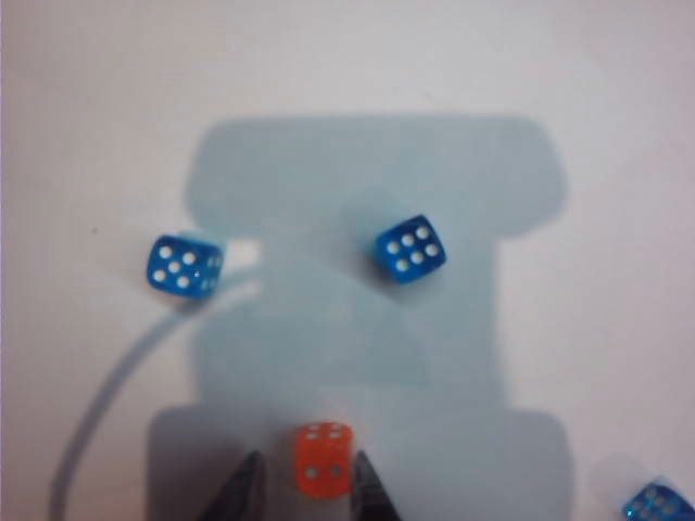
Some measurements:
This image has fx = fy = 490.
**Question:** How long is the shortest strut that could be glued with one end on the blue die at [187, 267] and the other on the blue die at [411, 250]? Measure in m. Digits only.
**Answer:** 0.03

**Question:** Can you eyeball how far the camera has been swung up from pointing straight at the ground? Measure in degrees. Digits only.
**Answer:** 2

